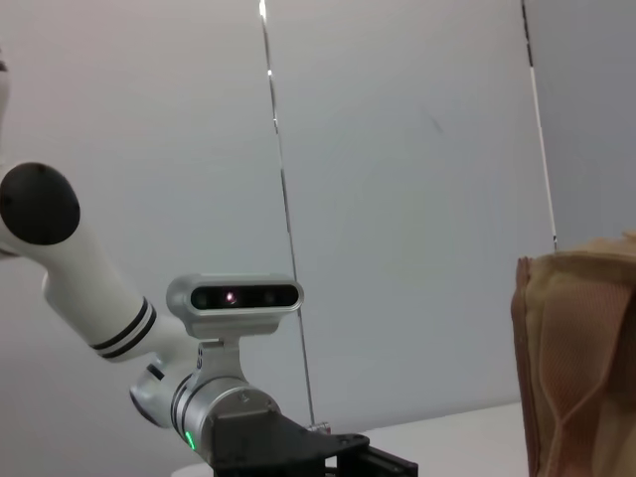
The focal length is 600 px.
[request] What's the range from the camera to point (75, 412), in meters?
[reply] 0.779 meters.
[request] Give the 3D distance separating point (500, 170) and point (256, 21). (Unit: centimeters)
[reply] 41.8 centimeters.
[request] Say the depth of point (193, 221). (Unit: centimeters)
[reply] 82.9 centimeters.
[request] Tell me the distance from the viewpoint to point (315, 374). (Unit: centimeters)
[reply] 84.9 centimeters.
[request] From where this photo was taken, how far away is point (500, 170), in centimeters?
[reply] 91.1 centimeters.
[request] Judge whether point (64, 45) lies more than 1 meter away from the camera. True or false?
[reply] False.
